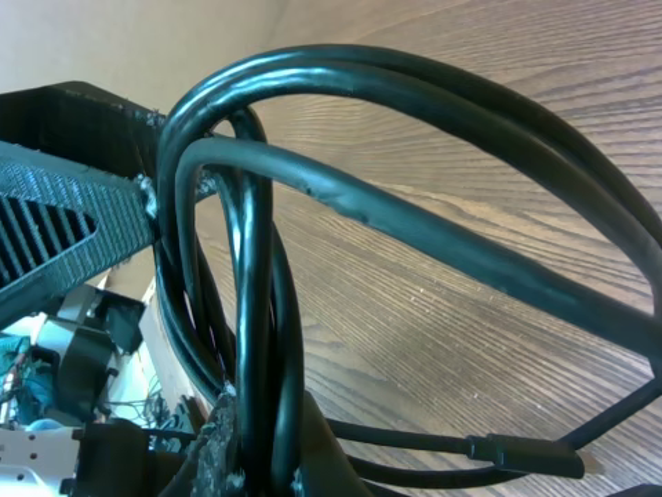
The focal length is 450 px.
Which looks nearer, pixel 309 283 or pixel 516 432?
pixel 516 432

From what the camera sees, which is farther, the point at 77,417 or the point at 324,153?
the point at 77,417

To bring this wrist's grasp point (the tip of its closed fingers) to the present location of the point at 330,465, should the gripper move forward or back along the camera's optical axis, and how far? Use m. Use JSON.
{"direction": "back", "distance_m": 0.032}

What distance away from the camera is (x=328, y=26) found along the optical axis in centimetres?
75.1

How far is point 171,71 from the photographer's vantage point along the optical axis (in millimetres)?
883

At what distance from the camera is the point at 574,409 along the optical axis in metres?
0.272

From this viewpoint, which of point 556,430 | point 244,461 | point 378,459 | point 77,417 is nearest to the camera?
point 244,461

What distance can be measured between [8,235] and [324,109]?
576 mm

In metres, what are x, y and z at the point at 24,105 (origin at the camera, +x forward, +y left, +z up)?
(0.146, 0.108, 0.050)

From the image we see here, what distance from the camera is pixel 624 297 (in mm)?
275

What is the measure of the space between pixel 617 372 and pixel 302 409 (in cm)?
24.9

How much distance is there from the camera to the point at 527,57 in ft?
1.302

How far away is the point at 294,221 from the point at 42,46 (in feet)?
1.988

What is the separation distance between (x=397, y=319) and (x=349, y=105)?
12.68 inches

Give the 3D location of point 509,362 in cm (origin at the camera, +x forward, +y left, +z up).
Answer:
(31.0, -11.7, -7.5)

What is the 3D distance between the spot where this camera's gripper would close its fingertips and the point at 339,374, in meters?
0.340

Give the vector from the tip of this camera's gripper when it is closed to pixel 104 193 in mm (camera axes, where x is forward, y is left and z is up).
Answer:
(6, 43, 47)

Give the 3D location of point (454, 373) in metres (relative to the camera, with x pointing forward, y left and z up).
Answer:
(0.337, -0.088, -0.091)

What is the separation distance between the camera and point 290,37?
2.873 ft

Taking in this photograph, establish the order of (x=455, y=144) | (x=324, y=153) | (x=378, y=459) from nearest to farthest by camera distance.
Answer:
(x=378, y=459), (x=455, y=144), (x=324, y=153)

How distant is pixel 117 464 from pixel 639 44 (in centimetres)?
54.9

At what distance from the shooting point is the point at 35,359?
77.20 inches

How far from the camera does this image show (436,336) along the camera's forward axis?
36.0cm

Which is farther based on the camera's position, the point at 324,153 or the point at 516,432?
the point at 324,153

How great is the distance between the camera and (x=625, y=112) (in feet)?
1.037

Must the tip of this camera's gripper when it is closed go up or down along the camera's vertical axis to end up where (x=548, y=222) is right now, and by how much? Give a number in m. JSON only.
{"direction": "up", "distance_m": 0.052}

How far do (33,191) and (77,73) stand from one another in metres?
0.872
